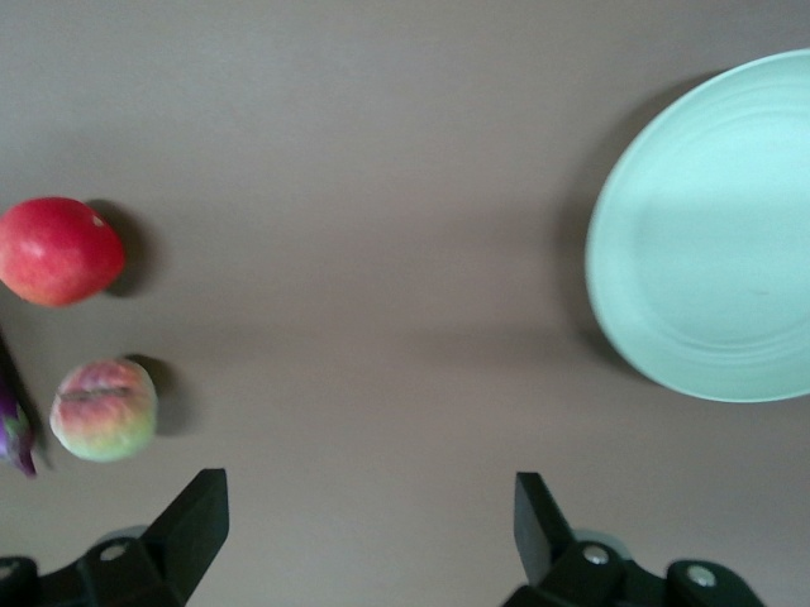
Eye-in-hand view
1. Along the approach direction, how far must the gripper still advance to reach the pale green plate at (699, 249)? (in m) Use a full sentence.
Ignoring sideways offset, the pale green plate at (699, 249) is ahead of the fingertips along the gripper's pointing direction by 0.18 metres.
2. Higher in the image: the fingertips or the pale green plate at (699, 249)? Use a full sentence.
The pale green plate at (699, 249) is higher in the image.
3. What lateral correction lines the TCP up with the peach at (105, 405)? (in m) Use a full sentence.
To be in line with the peach at (105, 405), the fingertips should slide 0.22 metres to the left.
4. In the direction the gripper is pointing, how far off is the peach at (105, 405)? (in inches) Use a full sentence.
The fingertips would come level with the peach at (105, 405) after a forward move of 8 inches.
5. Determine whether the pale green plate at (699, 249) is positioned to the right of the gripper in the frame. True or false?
True
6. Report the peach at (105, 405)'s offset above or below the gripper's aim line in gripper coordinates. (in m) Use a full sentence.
The TCP, moving up or down in the gripper frame to center on the peach at (105, 405), needs to go 0.04 metres down.
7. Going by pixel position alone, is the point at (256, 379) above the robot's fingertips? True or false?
True.
